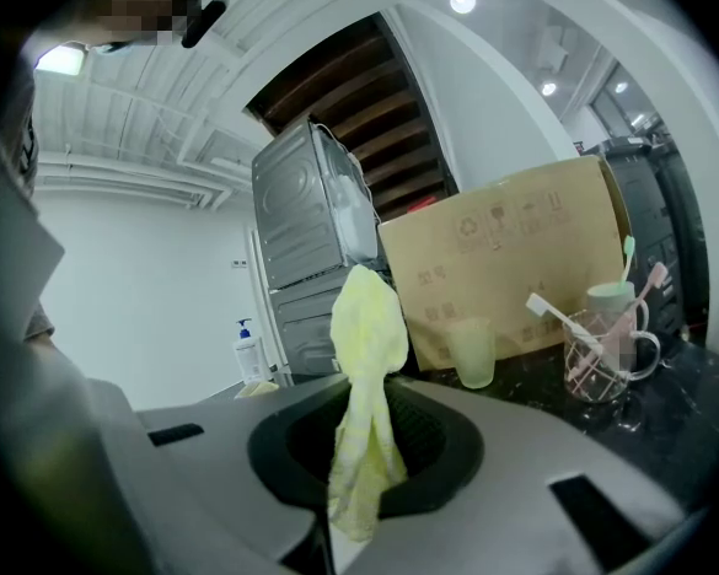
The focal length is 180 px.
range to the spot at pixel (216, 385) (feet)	5
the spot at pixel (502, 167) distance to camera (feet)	2
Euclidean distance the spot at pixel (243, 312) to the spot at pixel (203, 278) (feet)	2
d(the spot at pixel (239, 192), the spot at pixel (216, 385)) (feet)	8
